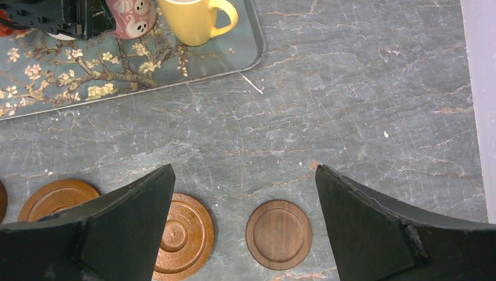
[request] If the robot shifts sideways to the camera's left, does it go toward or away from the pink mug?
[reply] toward
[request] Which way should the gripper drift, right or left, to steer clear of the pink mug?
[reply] right
